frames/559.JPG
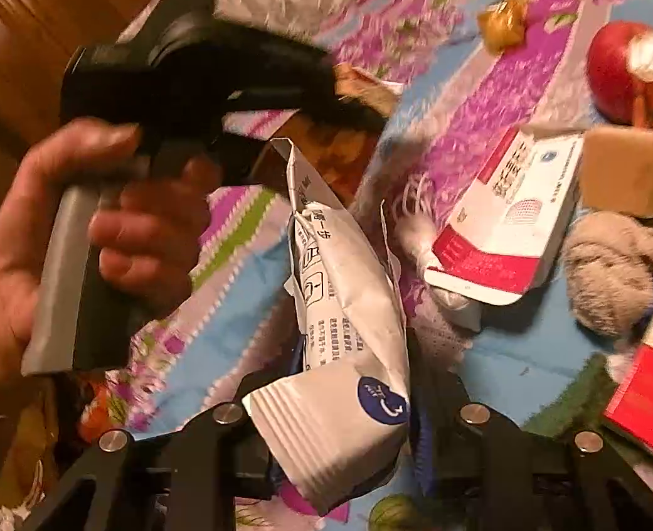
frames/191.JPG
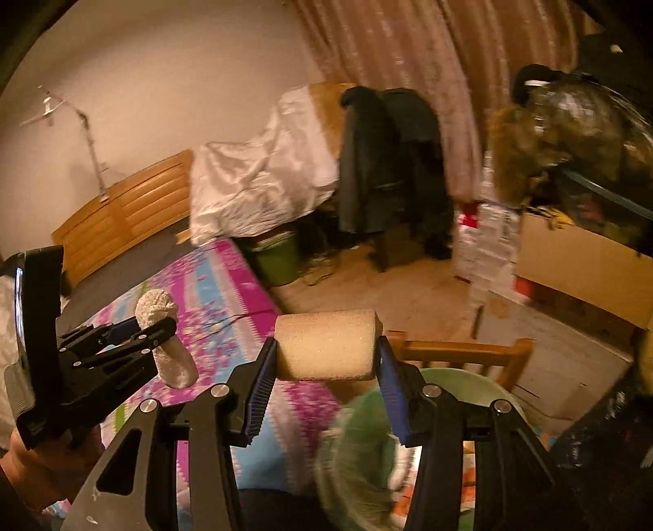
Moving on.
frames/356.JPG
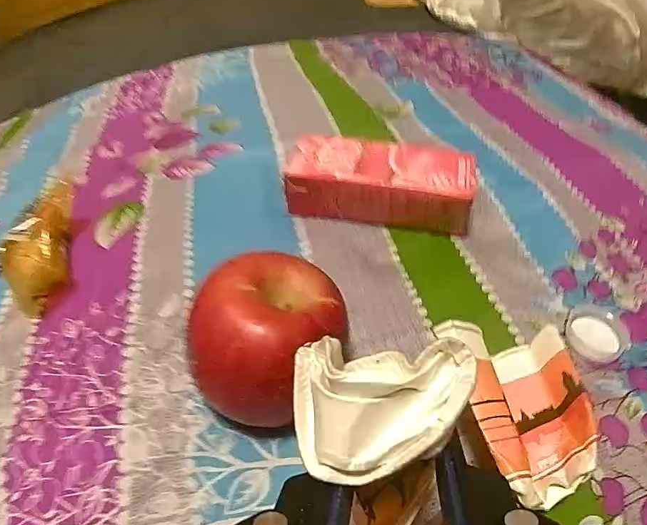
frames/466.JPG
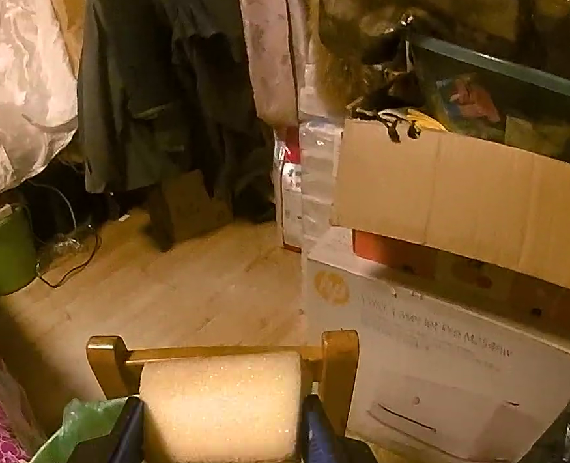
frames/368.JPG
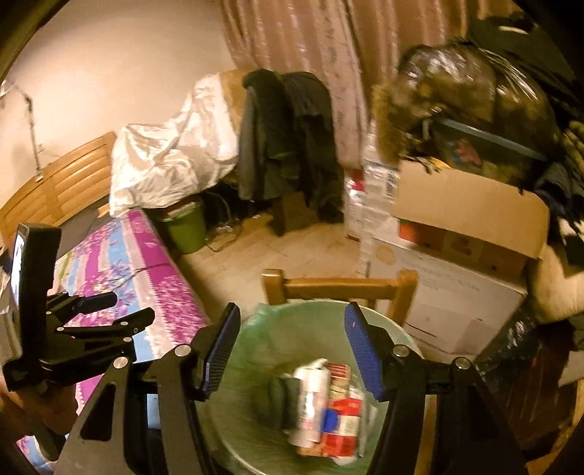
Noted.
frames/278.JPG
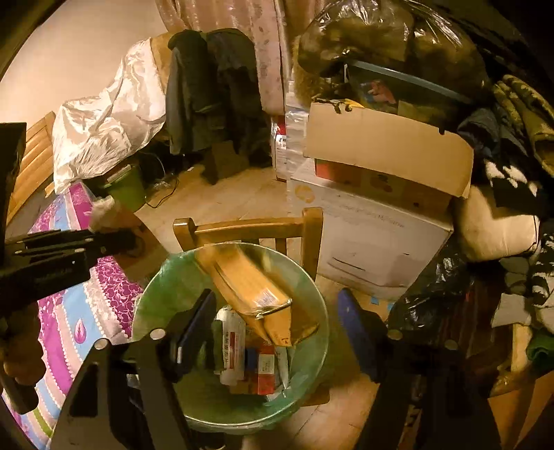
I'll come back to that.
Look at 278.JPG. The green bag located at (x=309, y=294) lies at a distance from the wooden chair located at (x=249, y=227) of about 15.0 cm.
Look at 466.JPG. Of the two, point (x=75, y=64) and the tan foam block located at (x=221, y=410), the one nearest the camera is the tan foam block located at (x=221, y=410).
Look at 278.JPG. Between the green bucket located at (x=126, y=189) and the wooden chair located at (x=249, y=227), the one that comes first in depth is the wooden chair.
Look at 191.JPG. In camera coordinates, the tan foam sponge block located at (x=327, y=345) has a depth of 11.9 cm.
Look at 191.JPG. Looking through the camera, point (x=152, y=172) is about 150.1 cm away.
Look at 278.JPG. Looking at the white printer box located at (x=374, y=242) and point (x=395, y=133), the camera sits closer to point (x=395, y=133).
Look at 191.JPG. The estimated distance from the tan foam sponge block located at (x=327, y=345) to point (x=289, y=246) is 141.2 cm.
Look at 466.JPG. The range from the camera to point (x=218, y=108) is 111.9 cm.
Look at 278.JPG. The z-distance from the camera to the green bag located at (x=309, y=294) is 25.7 cm.
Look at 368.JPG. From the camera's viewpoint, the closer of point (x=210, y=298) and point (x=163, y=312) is point (x=163, y=312).
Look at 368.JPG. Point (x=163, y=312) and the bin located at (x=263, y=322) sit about 19.8 cm from each other.
